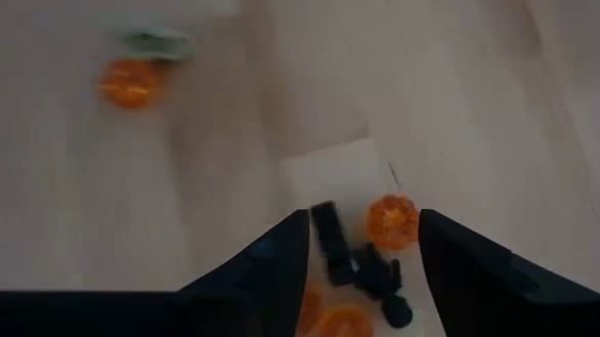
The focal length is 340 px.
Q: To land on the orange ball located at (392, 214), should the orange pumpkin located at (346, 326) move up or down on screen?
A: Up
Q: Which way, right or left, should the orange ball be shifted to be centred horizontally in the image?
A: Left
